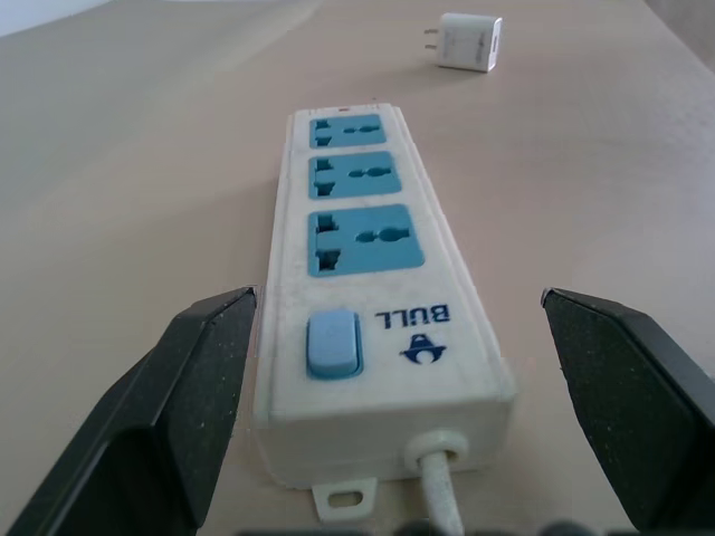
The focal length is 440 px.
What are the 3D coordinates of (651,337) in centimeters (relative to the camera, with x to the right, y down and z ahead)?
(4.8, 1.1, 7.1)

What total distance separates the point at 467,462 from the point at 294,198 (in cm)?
10.0

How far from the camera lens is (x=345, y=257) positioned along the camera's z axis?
0.127 metres

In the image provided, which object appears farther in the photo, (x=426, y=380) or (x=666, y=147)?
(x=666, y=147)

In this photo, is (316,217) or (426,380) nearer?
(426,380)

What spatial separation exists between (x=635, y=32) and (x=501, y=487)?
0.458 meters

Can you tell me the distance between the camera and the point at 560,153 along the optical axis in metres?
0.243

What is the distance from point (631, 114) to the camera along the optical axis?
0.275 meters

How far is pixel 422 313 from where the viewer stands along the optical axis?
10.9 centimetres

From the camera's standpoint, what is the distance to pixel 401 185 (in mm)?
156

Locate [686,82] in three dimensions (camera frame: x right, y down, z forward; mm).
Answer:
(232, -133, 307)

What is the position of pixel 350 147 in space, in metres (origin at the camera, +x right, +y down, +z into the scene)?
(-0.003, -0.050, 0.182)

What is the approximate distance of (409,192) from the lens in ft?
0.501

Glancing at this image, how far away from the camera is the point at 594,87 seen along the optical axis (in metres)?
0.310

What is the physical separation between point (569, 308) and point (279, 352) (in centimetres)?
6.3

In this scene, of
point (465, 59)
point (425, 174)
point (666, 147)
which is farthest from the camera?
point (465, 59)

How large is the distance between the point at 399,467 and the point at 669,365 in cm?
6.5

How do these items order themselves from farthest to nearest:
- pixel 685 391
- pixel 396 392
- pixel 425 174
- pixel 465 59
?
pixel 465 59 → pixel 425 174 → pixel 396 392 → pixel 685 391

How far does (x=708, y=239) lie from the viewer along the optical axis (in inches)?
7.22

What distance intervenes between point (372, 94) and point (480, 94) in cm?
7.8

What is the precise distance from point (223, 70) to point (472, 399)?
0.382m

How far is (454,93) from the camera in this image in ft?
1.037

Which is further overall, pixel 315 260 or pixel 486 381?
pixel 315 260
